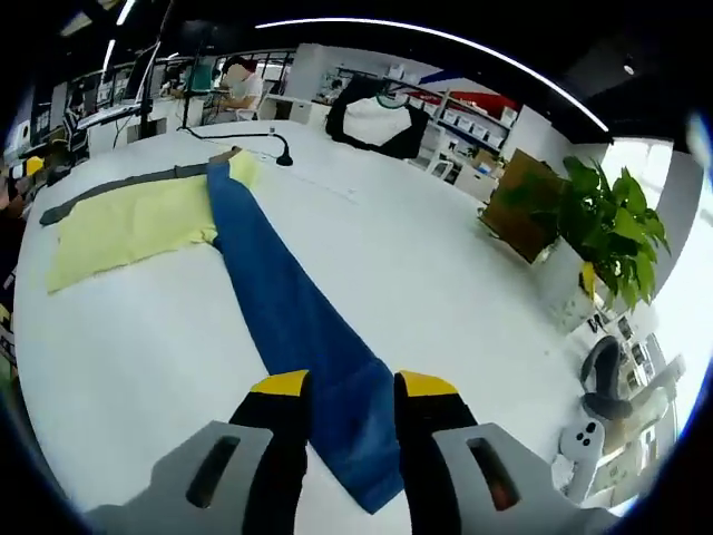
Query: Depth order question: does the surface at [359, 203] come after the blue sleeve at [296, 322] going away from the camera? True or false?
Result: true
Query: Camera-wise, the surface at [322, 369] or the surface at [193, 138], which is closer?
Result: the surface at [322, 369]
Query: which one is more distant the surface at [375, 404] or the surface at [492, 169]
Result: the surface at [492, 169]
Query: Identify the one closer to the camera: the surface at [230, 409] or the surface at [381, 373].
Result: the surface at [230, 409]
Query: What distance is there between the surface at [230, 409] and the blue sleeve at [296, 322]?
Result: 9.1 cm
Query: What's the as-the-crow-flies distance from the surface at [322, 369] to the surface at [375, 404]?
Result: 4.7 cm
